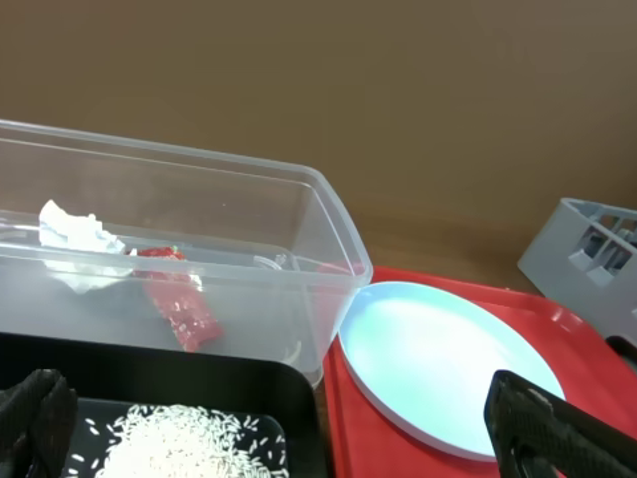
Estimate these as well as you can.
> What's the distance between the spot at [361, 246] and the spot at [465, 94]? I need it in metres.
0.386 m
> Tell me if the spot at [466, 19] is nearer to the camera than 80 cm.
yes
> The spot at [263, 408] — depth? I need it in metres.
0.281 m
